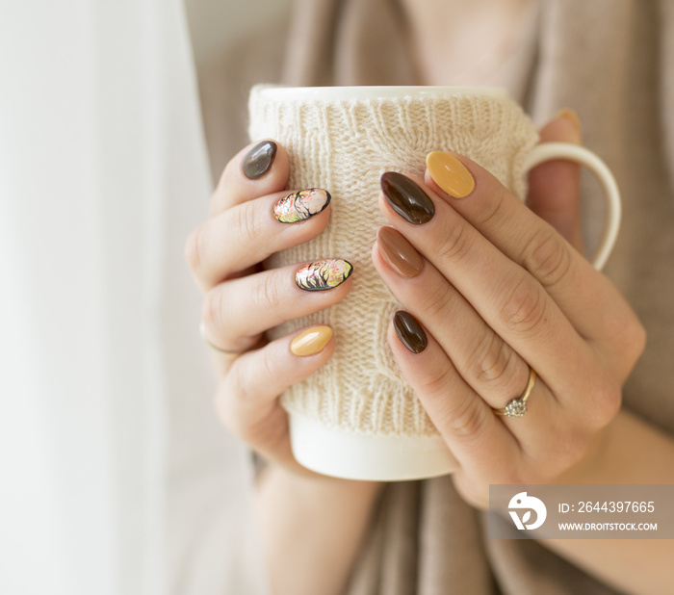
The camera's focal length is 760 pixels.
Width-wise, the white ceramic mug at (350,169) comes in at 0.088 m.
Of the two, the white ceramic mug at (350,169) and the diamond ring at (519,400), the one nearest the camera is the white ceramic mug.
